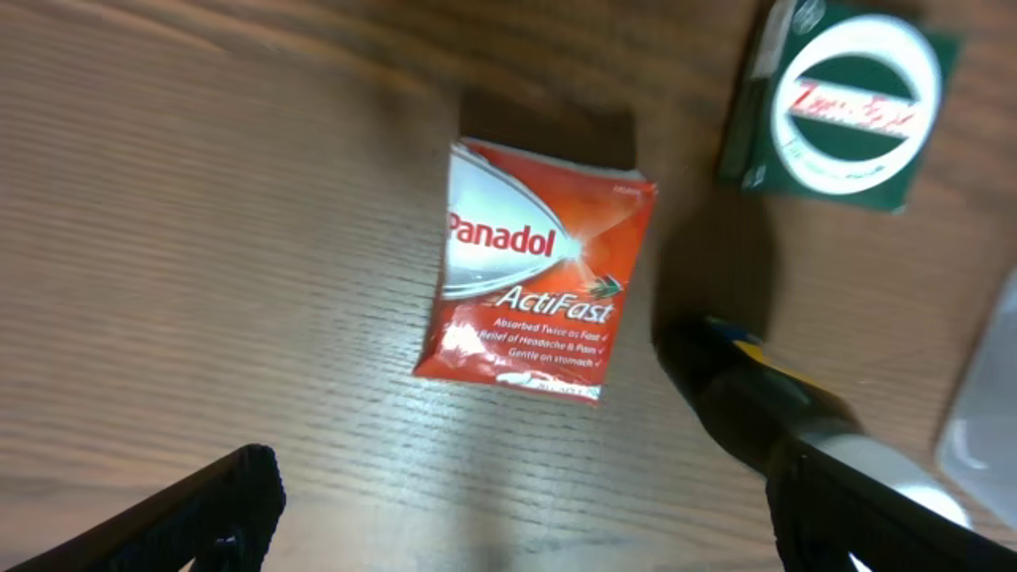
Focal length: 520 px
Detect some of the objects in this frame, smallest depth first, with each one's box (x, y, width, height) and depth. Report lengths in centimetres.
- black bottle: [656, 316, 207, 157], 16.2 cm
- orange Panadol packet: [415, 138, 241, 264], 17.5 cm
- green box: [718, 0, 242, 211], 17.8 cm

